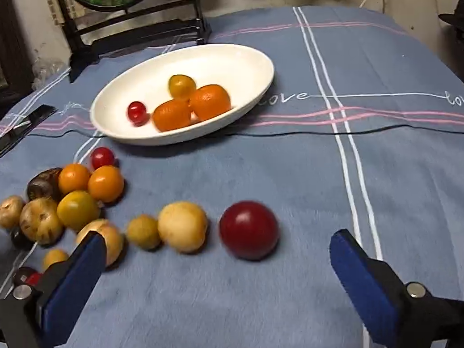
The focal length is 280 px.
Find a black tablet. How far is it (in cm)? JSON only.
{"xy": [23, 128], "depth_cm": 43.4}
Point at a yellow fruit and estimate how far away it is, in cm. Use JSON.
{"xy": [181, 86], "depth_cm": 34.2}
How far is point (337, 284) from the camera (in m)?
0.15
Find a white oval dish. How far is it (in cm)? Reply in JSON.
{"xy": [116, 96], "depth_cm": 40.2}
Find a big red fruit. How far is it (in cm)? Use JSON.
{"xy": [248, 229], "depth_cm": 16.8}
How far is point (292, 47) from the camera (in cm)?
43.0
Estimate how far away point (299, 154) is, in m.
0.25
